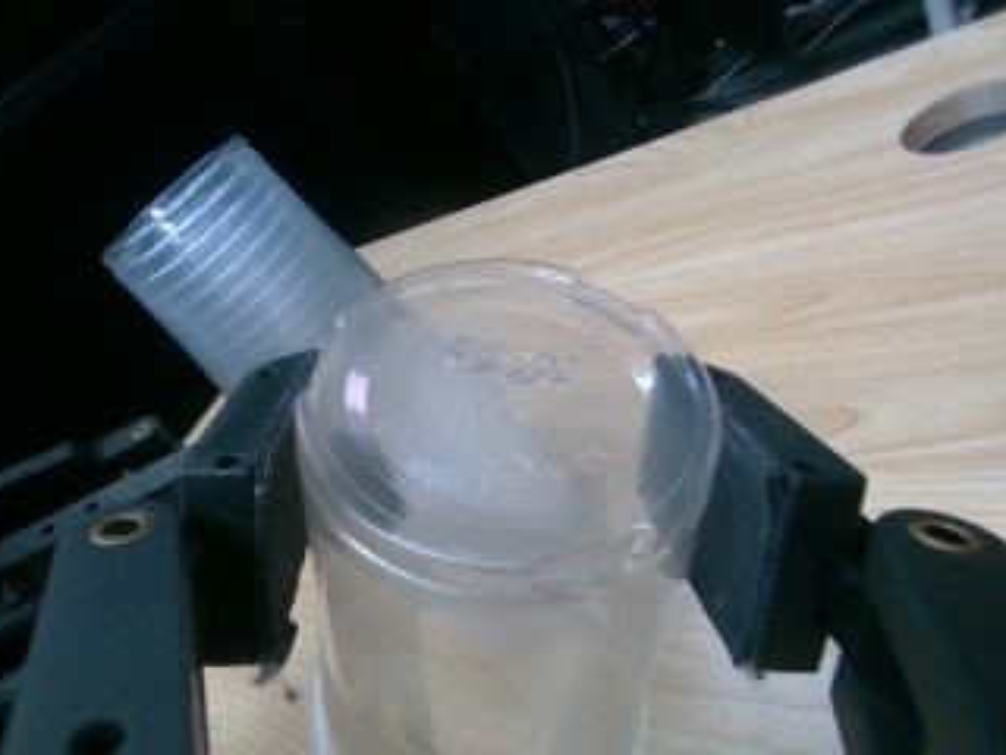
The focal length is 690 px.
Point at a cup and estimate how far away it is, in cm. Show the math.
Position in the image: (507, 416)
Opposite edges: (306, 508), (702, 508)
Size in pixels = 702 − 306 = 396 px
Physical size ≈ 4.6 cm
Depth = focal length × physical size ÷ size in pixels = 690 × 4.6 ÷ 396 = 8.0 cm
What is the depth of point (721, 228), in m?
0.345
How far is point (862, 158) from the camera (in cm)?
31.4
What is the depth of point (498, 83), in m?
1.480
